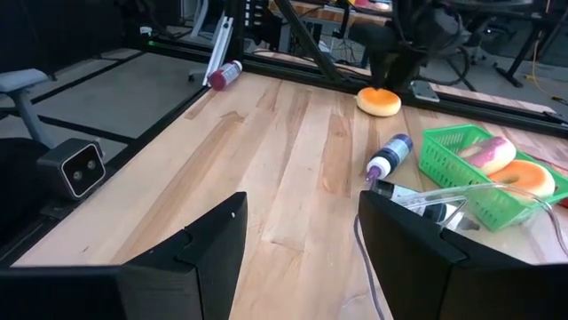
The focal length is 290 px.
To hold on to the doughnut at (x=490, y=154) with a single half-width crop, which side should I cut away, right or left?
=> left
Which half of the photo could you skip when looking for the doughnut, left or right?
=> left
If you guide a person facing the camera toward the green basket at (x=501, y=212) by clock directions, with 12 straight ahead, is it closer to 9 o'clock or 3 o'clock?
=> 9 o'clock
